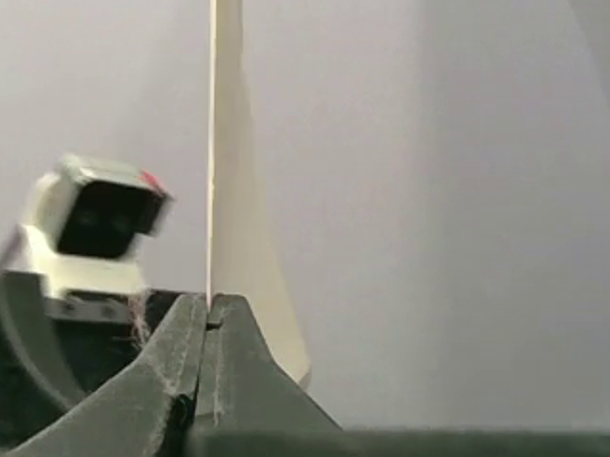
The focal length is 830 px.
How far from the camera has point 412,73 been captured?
0.838 meters

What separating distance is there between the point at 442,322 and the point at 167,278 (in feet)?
0.978

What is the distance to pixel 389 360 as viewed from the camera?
873 mm

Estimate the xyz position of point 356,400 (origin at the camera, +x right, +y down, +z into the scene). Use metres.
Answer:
(0.052, 0.178, 0.868)

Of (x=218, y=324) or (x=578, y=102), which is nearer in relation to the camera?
(x=218, y=324)

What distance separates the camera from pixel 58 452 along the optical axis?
0.077 metres

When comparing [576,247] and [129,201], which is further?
[576,247]

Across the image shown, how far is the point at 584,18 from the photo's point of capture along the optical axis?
2.941 feet

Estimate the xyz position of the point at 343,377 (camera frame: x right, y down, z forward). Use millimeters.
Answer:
(38, 153, 860)

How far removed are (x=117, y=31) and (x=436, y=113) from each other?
12.95 inches

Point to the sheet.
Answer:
(215,111)

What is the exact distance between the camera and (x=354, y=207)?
837 mm

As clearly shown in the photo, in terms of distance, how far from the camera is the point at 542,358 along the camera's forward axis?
0.936 m

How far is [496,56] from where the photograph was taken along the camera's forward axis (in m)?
0.866

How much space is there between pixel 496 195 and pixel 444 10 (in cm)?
20.0

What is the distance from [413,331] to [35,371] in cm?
61.7

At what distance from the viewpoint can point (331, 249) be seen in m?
0.836

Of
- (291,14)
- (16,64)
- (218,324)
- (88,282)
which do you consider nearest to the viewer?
(218,324)
